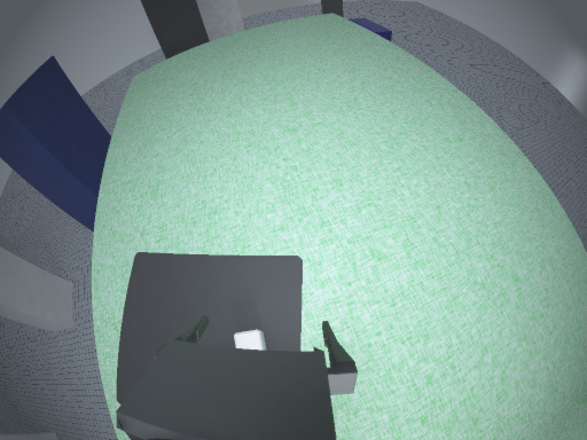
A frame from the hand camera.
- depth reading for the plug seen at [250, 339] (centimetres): 26.5
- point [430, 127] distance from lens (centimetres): 42.8
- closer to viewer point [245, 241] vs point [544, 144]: point [245, 241]
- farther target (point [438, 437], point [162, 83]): point [162, 83]
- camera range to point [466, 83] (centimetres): 163.6
